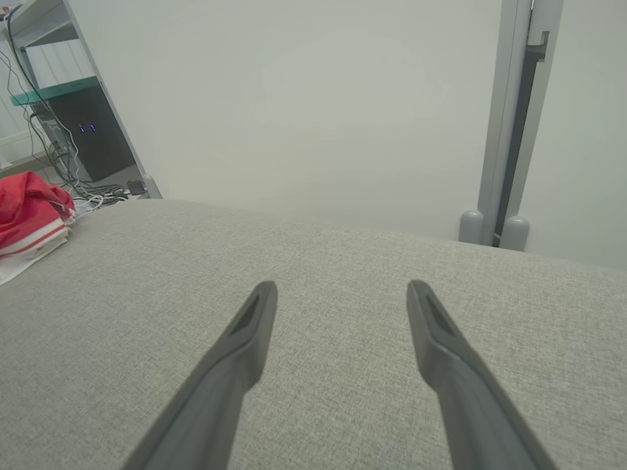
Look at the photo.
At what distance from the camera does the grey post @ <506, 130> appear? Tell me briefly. Estimated at 0.482 meters.
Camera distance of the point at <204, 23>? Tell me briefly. 0.672 meters or so.
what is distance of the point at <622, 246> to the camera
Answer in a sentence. I'd estimate 0.453 meters.
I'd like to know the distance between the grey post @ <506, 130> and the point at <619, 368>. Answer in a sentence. It's about 0.427 meters.
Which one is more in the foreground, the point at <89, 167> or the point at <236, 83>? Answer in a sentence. The point at <236, 83> is closer.
